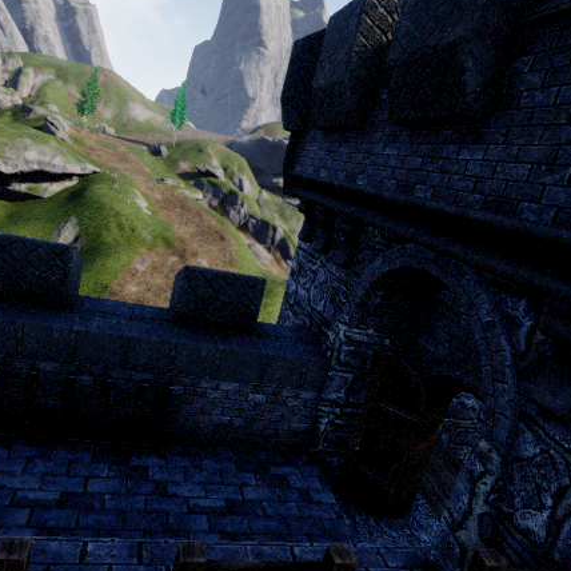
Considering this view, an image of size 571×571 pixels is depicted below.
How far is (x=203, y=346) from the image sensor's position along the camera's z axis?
631 centimetres

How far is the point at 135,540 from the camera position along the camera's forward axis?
12.4ft

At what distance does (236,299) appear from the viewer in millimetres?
6894

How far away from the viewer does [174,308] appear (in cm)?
688

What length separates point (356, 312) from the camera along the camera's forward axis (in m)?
6.78

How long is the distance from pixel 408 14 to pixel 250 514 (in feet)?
20.9

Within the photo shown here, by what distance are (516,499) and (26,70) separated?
85.5 metres

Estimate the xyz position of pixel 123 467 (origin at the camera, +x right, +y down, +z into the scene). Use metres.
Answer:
(-2.28, 2.52, 5.91)

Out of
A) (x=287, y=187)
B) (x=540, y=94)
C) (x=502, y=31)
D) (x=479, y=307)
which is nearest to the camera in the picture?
(x=540, y=94)

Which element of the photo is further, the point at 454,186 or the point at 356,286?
the point at 356,286

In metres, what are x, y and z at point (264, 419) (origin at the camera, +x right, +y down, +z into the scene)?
(-0.37, 2.13, 7.02)

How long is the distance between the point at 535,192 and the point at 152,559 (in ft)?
14.2

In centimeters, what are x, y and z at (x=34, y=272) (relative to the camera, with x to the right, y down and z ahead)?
(-368, -19, 586)

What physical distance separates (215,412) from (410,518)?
11.8ft

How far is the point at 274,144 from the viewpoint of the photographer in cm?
7598

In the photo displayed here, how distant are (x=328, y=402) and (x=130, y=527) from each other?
345 centimetres

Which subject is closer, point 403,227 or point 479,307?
point 479,307

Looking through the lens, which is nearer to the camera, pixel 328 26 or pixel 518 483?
pixel 518 483

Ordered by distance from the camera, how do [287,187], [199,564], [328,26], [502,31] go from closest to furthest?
[199,564]
[502,31]
[328,26]
[287,187]

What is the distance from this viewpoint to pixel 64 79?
72137mm

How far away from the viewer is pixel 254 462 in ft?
22.5

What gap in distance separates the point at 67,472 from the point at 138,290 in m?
27.4

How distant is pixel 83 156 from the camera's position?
5031 centimetres
